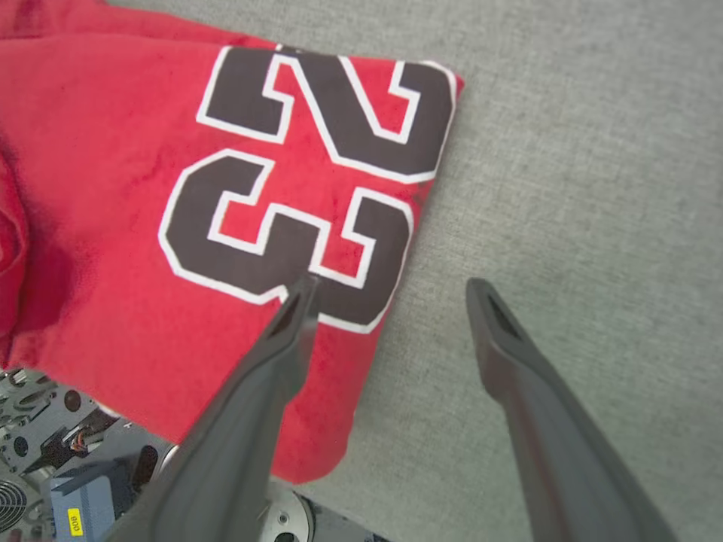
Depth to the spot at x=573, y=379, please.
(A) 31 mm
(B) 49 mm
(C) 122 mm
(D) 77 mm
C
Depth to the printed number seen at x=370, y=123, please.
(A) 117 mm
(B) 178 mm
A
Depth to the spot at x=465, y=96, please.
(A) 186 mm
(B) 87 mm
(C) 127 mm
C
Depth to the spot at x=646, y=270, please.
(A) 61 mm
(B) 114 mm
B
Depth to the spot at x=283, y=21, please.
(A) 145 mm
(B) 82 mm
A
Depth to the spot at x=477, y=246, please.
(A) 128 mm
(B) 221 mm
A
